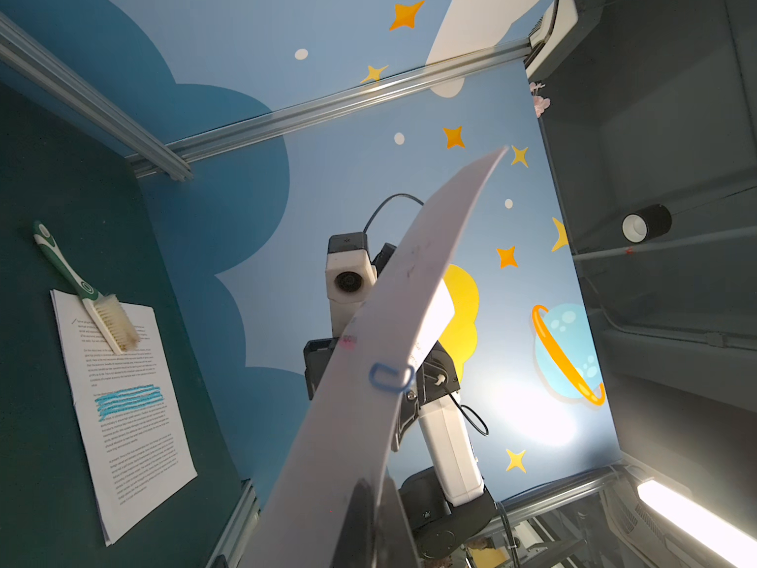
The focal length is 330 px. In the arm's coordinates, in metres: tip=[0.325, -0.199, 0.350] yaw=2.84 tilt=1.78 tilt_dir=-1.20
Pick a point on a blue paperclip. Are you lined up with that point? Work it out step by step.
Blue paperclip: pixel (400, 390)
Going straight down, the gripper lands at: (321, 508)
Gap right in the picture ≈ -0.021 m, ignoring height (the point only appears right of the landing spot because of the viewpoint)
Gap up in the picture ≈ 0.003 m
Picture right, in the arm's axes = (cos(yaw), sin(yaw)) = (cos(2.84), sin(2.84)) = (-0.955, 0.297)
Picture up, in the arm's axes = (-sin(yaw), cos(yaw)) = (-0.297, -0.955)
Move = gap right × picture right + gap up × picture up = -0.021 × (-0.955, 0.297) + 0.003 × (-0.297, -0.955) = (0.019, -0.009) m
Goal = tip + move = (0.325, -0.199) + (0.019, -0.009) = (0.344, -0.208) m
Length of the move = √(0.019² + (-0.009)²) = 0.021 m
Lined up (within 0.02 m)? 0.021 ≥ 0.02, so no
